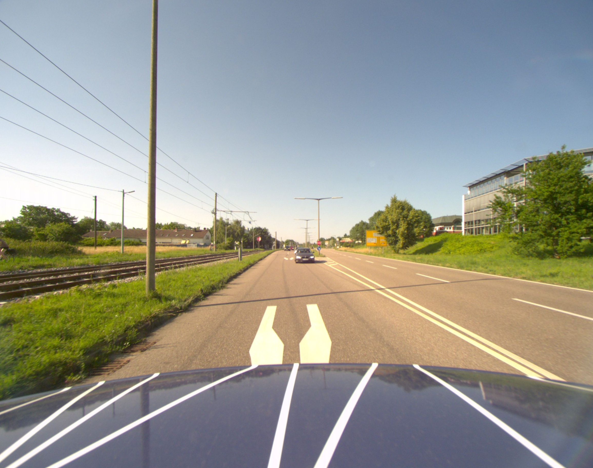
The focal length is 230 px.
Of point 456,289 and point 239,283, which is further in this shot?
point 239,283

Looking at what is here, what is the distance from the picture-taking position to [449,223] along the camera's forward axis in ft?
223

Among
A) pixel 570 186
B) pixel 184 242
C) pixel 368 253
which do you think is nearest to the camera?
pixel 570 186

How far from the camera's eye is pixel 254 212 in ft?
136

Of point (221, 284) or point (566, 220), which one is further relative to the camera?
point (566, 220)

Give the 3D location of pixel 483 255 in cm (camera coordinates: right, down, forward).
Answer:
(2290, 263, 2833)

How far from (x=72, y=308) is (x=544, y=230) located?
29.8 meters

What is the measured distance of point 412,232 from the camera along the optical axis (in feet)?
119

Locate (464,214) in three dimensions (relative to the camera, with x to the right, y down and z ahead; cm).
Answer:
(4112, -454, 5726)

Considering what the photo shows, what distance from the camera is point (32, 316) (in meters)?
4.05

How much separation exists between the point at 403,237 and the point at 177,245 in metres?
66.7

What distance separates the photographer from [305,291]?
8.92 m

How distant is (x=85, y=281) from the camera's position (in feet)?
28.4

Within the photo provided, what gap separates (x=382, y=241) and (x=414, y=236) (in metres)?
7.78

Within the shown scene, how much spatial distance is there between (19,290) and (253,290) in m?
6.71

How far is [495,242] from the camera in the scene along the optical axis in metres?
32.1

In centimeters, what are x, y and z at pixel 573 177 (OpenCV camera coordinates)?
(2147, -435, 1827)

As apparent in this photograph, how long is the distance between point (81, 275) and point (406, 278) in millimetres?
15236

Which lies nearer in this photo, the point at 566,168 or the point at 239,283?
the point at 239,283

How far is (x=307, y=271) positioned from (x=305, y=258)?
6.56 metres

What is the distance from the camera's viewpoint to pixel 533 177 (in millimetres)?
21882

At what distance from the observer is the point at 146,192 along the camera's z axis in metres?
6.05

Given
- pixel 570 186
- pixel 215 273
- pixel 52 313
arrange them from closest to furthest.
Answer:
pixel 52 313 < pixel 215 273 < pixel 570 186
